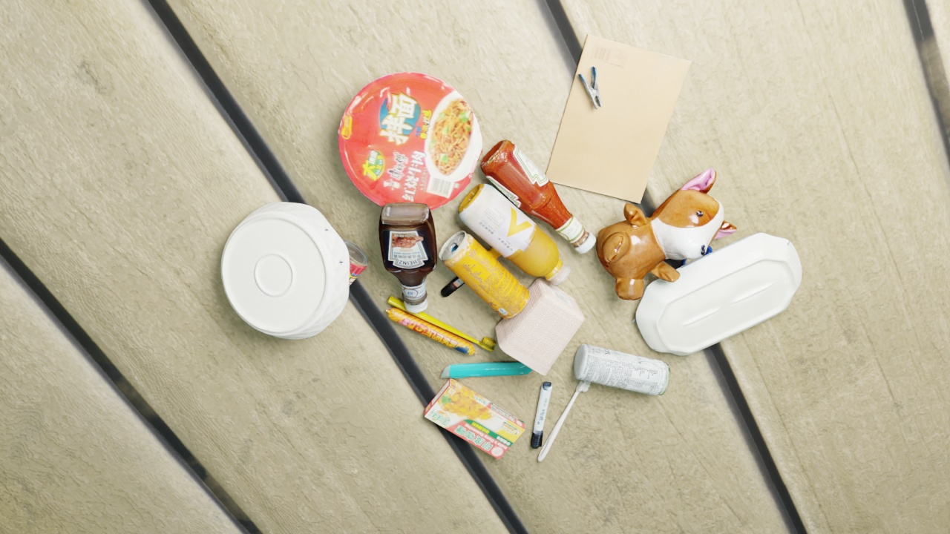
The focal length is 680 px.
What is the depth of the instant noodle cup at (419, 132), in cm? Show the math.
Edges: (338, 142), (483, 142)
True span across the view ~ 20.1 cm
Span in the image = 483 - 338 = 145 px
Depth = focal length * true span / span in the image = 680 * 20.1 / 145 = 94.3 cm
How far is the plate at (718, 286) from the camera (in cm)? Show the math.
Edges: (640, 331), (800, 259)
True span across the view ~ 27.2 cm
Span in the image = sqrt((800 - 640)**2 + (331 - 259)**2) = 175 px
Depth = focal length * true span / span in the image = 680 * 27.2 / 175 = 105.7 cm
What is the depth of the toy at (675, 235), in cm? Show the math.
Edges: (602, 266), (722, 207)
True span across the view ~ 19.3 cm
Span in the image = sqrt((722 - 602)**2 + (266 - 207)**2) = 134 px
Depth = focal length * true span / span in the image = 680 * 19.3 / 134 = 97.9 cm
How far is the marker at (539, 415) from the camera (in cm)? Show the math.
Edges: (546, 381), (535, 449)
True span across the view ~ 11.6 cm
Span in the image = sqrt((546 - 535)**2 + (449 - 381)**2) = 69 px
Depth = focal length * true span / span in the image = 680 * 11.6 / 69 = 114.3 cm
